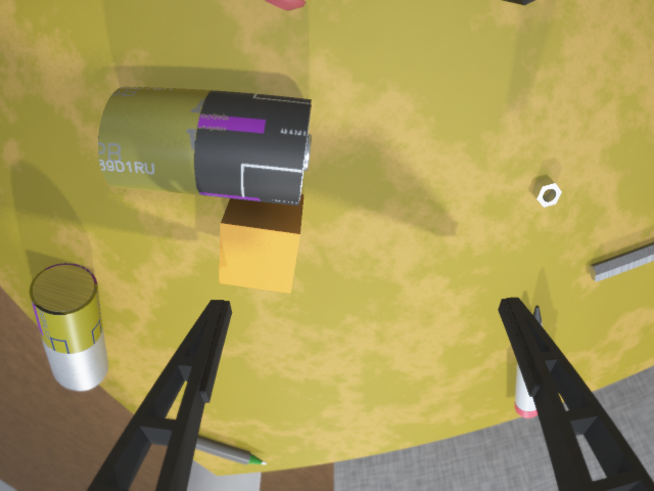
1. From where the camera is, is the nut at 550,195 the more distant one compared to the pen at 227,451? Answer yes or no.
No.
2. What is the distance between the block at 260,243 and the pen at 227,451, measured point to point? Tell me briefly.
Measured in 3D, the distance from the block at 260,243 to the pen at 227,451 is 20.0 cm.
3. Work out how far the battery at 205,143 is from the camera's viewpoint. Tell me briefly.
Relative to the camera, the battery at 205,143 sits at a depth of 10.9 cm.
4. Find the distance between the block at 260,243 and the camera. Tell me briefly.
Relative to the camera, the block at 260,243 sits at a depth of 13.6 cm.
